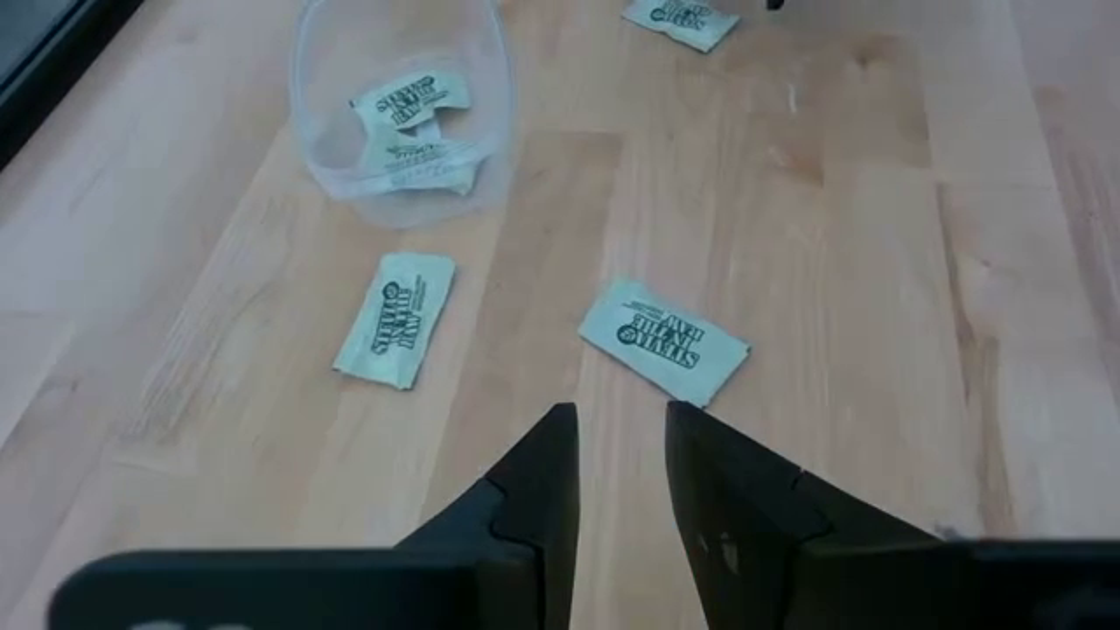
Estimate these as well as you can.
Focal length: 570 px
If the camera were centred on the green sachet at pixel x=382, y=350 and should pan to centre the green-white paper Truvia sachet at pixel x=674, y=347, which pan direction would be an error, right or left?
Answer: left
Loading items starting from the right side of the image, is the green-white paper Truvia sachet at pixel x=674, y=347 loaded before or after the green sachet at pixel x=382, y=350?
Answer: before
